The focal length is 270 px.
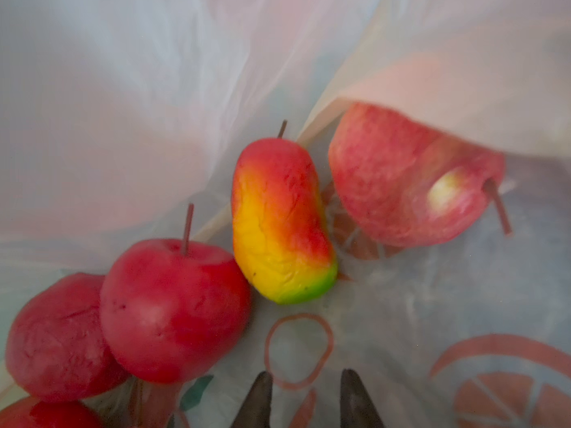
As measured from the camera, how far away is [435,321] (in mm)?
88

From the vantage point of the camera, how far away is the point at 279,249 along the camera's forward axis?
108 mm

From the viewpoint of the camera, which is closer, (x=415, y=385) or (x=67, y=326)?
(x=415, y=385)

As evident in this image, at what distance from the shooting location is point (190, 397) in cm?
13.1

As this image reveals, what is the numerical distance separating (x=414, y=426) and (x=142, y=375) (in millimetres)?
104

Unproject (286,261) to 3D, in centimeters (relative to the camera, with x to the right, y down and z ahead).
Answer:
(0.1, 1.8, 10.7)

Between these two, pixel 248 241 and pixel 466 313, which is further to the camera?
pixel 248 241

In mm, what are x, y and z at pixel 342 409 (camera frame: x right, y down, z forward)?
(18, 58, 83)

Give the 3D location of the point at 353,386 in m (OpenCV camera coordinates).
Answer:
(0.021, 0.048, 0.079)

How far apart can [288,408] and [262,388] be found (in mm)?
30

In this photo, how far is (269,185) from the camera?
11.4 centimetres

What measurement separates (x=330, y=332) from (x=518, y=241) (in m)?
0.07

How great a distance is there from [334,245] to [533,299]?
72 mm

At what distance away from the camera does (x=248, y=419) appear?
6.9 cm

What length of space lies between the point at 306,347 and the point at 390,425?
0.04 m

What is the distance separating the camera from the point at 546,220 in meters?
0.09

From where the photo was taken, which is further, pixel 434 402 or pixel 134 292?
pixel 134 292

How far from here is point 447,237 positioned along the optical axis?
9.6 cm

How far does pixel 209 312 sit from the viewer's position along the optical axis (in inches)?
4.58

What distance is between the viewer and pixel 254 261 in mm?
113

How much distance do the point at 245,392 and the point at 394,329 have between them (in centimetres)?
6.9
